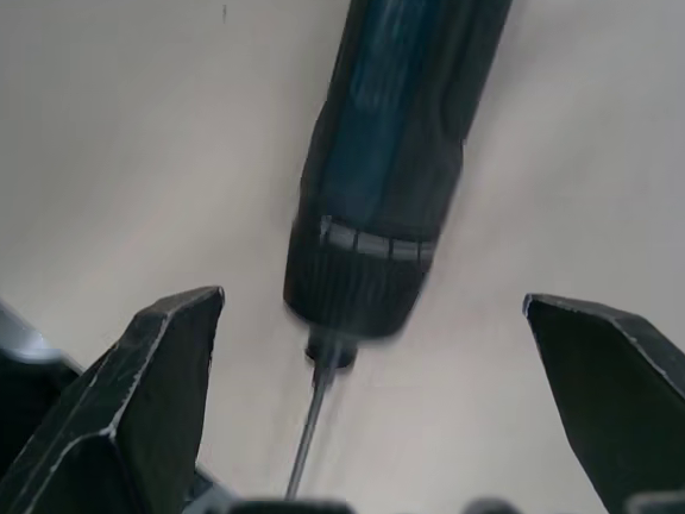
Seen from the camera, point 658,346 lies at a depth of 2.7in.
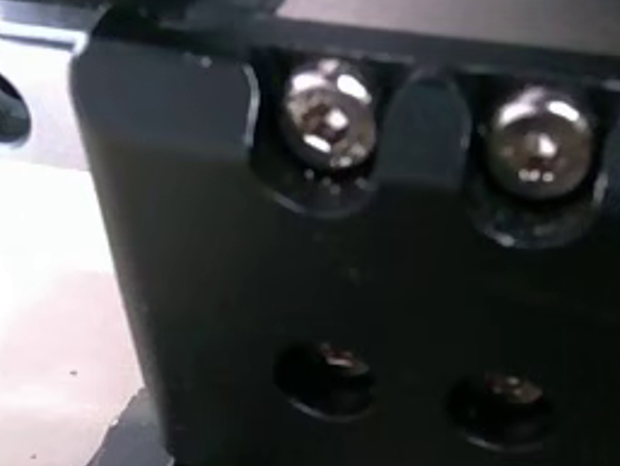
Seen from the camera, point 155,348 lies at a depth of 2.5in.
